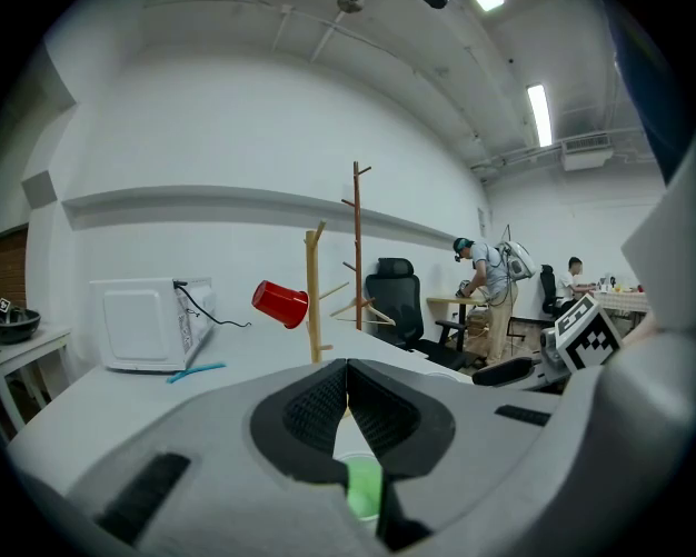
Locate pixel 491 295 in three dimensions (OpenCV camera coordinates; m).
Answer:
(1.412, 0.166, 1.354)

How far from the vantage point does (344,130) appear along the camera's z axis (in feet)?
3.56

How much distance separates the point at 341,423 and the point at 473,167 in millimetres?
4166

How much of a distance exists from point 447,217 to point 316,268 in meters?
2.17

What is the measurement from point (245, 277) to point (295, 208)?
554 millimetres

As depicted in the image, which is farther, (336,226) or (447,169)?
(447,169)

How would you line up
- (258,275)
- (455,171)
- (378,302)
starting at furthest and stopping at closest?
1. (455,171)
2. (378,302)
3. (258,275)

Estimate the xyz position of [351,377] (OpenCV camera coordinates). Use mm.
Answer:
(3, 63, 98)

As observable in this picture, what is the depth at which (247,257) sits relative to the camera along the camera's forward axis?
898 millimetres

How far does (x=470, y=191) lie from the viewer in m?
2.43

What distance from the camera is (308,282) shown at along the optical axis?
0.30m

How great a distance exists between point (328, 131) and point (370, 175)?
0.47 meters

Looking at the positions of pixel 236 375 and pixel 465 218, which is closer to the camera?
pixel 236 375

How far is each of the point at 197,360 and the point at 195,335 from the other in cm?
8.2

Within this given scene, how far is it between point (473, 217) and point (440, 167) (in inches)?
43.99

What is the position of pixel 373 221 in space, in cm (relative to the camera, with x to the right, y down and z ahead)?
(21.6, -48.9, 139.0)

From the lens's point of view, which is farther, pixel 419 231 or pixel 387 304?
pixel 419 231

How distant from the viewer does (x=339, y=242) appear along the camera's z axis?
1.23 meters

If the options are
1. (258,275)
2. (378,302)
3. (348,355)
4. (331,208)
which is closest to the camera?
(348,355)

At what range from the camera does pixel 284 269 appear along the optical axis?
3.328 ft

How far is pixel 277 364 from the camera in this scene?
43.9cm

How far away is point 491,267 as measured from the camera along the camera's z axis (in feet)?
4.35

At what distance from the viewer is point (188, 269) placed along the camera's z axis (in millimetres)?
716
